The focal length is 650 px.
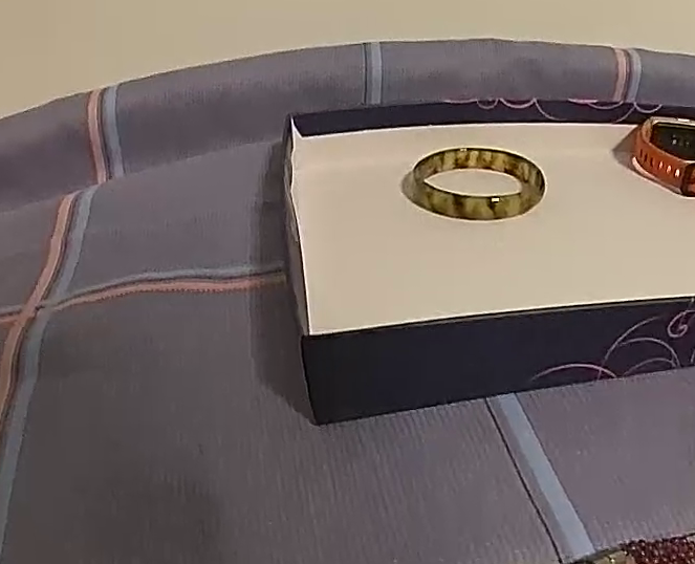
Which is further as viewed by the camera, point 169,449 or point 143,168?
point 143,168

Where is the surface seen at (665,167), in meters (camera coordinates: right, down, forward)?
(0.158, -0.066, 0.302)

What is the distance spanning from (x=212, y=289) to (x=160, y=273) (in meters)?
0.030

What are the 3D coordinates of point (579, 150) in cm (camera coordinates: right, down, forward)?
(12.2, -7.7, 33.6)

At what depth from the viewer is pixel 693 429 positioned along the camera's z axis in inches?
6.64

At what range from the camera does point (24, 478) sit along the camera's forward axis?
179 millimetres

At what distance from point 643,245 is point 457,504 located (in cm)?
16.0

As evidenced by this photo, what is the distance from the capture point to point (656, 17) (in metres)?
0.399

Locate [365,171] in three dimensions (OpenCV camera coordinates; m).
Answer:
(0.007, -0.056, 0.323)

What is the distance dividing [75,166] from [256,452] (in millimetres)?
281

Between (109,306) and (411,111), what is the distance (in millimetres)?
176

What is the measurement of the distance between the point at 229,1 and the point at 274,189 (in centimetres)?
14.9

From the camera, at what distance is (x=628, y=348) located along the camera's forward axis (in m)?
0.183

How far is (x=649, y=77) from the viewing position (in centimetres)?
40.0

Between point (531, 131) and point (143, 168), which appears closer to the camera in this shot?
point (531, 131)

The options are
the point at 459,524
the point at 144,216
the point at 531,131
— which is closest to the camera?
the point at 459,524

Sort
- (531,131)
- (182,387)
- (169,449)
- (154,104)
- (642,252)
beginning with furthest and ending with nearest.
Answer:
(154,104), (531,131), (642,252), (182,387), (169,449)

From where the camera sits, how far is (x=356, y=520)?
0.155 m

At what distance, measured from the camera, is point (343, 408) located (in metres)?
0.182

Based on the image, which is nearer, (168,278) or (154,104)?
(168,278)

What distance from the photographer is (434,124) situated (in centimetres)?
33.2

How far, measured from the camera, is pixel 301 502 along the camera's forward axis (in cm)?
16.2

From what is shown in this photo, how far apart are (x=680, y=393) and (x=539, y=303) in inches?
2.44
